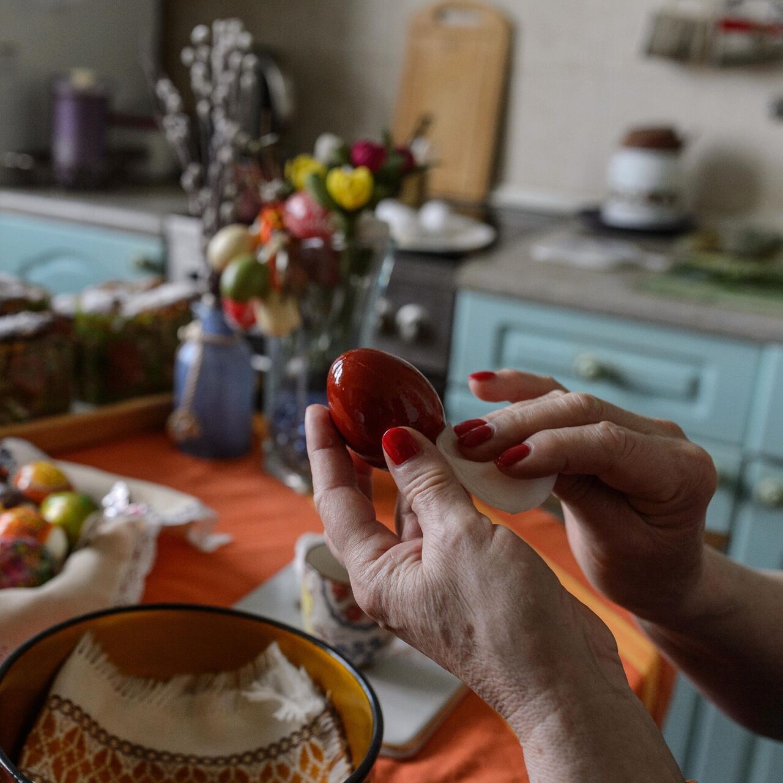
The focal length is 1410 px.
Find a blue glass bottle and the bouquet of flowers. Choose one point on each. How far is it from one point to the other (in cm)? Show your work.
Blue glass bottle: pixel (212, 388), depth ≈ 135.1 cm
Bouquet of flowers: pixel (310, 238), depth ≈ 126.4 cm
Offset across the image ≈ 16.8 cm
Depth offset = 135.1 − 126.4 = 8.7 cm
Straight-line distance = √(offset across the image² + depth offset²) = √(16.8² + 8.7²) = 18.9 cm
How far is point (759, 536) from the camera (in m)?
1.800
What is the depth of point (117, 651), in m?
0.911
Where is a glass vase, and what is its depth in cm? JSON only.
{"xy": [320, 344], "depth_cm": 130.8}
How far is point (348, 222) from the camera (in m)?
1.268
